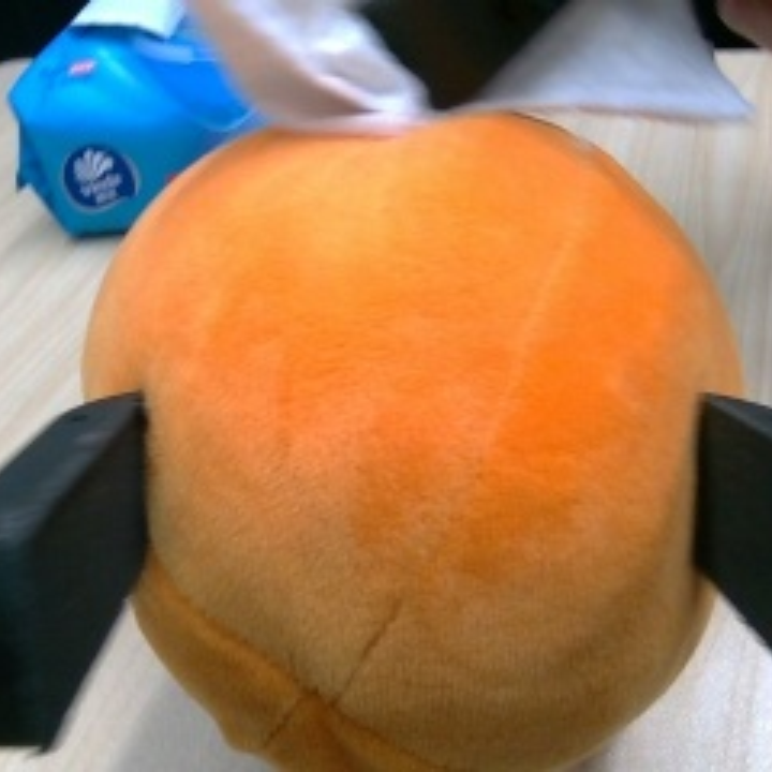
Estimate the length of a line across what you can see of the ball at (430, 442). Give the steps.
True size: about 6.8 cm
Edges: (149, 442), (693, 442)
Size in pixels = 693 - 149 = 544 px
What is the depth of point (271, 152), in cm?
9.5
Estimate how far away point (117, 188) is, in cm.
30.1
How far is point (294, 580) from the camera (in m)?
0.075
